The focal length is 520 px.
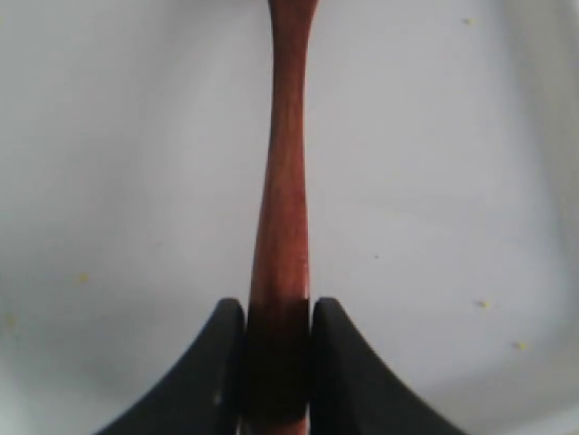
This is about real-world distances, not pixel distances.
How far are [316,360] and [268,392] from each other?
11 millimetres

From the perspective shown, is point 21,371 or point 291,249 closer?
point 291,249

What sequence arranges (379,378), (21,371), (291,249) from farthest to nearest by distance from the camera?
(21,371)
(291,249)
(379,378)

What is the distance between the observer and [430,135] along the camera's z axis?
0.153 m

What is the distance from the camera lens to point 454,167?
0.506 feet

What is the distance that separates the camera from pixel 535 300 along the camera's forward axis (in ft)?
0.514

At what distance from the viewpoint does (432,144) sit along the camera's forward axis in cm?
15.3

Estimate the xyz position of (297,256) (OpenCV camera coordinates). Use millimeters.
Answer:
(2, 8, 106)

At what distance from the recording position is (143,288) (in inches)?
5.51

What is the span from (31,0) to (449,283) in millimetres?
140

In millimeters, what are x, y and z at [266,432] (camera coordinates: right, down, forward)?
(-4, 40, 100)

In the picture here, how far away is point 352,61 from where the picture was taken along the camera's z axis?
0.150 m

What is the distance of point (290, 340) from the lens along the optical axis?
0.336ft

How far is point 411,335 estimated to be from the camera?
0.151 metres

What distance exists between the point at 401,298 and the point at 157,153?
80mm

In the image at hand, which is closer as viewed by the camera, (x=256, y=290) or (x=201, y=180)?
(x=256, y=290)

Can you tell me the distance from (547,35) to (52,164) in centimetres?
14.7

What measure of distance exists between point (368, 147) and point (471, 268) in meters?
0.047

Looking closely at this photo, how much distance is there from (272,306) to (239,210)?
0.047 metres

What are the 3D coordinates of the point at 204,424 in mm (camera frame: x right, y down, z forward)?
(-11, 28, 71)

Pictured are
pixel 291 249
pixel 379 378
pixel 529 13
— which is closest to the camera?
pixel 379 378

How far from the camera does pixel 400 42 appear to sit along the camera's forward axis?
15.3cm

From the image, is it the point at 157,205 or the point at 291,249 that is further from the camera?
the point at 157,205
